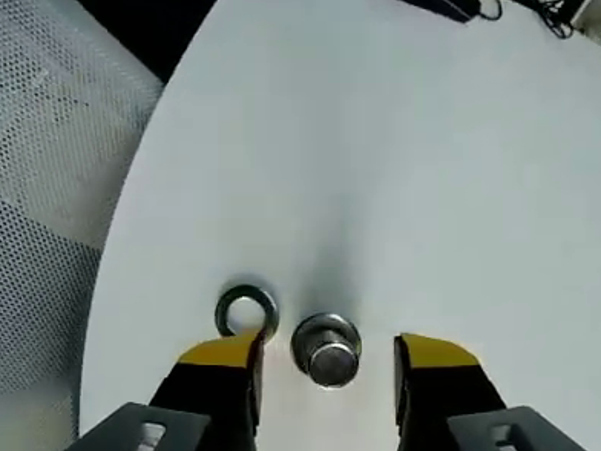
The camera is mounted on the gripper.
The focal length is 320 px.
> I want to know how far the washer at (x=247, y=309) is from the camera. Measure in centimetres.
17.7cm
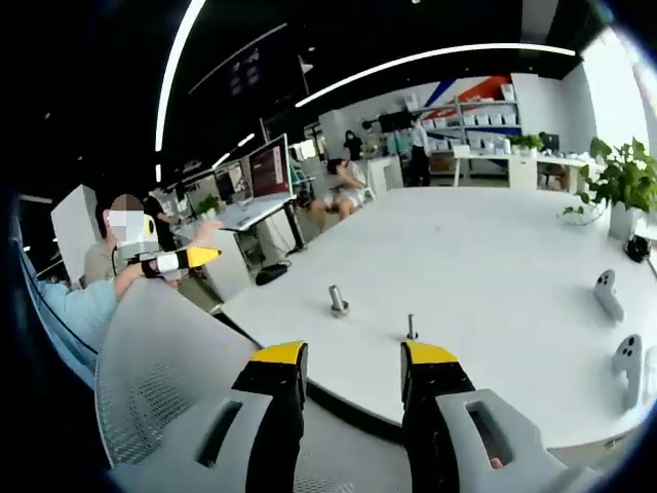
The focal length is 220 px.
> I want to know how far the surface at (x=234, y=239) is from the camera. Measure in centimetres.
202.4cm
